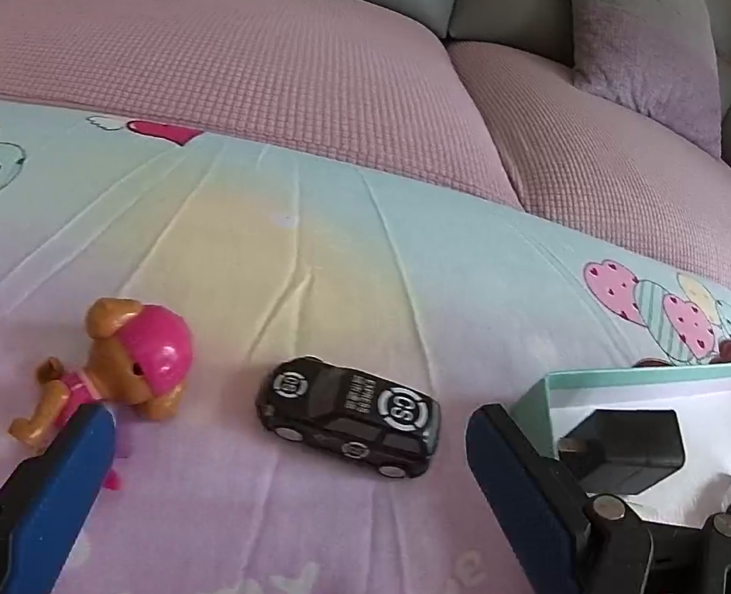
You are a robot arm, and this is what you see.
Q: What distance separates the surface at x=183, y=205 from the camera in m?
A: Approx. 0.236 metres.
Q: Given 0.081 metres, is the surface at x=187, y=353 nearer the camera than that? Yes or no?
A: No.
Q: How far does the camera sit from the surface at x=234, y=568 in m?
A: Approx. 0.140 metres.
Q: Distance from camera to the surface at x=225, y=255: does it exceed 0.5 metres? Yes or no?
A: No.
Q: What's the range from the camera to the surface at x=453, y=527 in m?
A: Approx. 0.173 metres.
